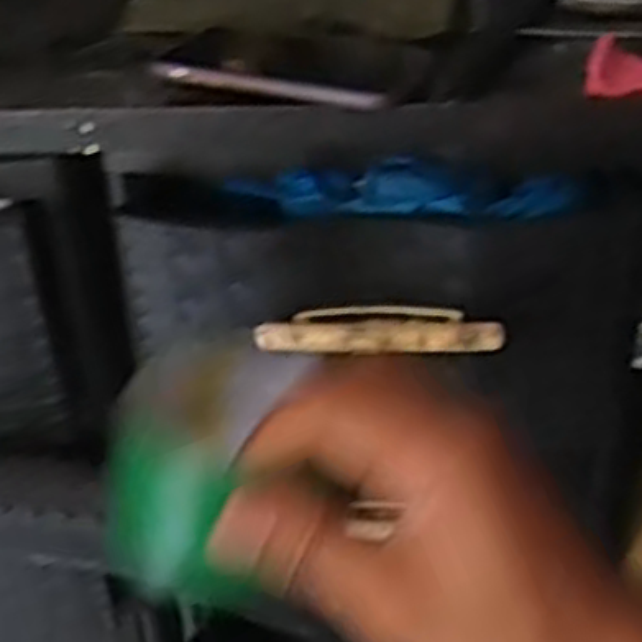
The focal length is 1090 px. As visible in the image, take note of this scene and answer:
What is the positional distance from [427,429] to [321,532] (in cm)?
4.7

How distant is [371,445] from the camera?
34.3 cm

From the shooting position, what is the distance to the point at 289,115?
59.4cm

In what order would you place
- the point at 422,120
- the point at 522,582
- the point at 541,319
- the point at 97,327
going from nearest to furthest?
1. the point at 522,582
2. the point at 422,120
3. the point at 541,319
4. the point at 97,327

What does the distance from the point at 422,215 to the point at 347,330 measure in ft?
0.26

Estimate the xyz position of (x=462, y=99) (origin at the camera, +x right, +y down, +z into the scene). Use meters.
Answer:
(0.078, -0.122, 0.594)

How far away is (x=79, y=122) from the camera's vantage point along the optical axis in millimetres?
593

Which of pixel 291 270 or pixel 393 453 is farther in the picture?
pixel 291 270

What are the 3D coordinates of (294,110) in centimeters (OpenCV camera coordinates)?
(-1.4, -11.5, 59.1)

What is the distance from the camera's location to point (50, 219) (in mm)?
660

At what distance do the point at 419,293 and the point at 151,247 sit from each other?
0.517 ft

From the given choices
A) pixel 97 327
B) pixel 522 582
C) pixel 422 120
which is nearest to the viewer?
pixel 522 582

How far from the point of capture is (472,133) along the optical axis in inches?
23.93

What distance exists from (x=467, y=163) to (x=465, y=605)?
0.33 m

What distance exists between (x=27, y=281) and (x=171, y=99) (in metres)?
0.14

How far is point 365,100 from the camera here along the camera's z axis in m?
0.56

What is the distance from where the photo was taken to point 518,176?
619 mm

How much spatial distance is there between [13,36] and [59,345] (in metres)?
0.20

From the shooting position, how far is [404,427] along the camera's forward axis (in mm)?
343

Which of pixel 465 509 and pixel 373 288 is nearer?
pixel 465 509

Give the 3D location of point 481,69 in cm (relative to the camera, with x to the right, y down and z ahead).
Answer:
(9.1, -14.2, 60.8)

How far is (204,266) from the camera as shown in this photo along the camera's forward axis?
0.63 m

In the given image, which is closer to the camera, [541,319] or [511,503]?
[511,503]
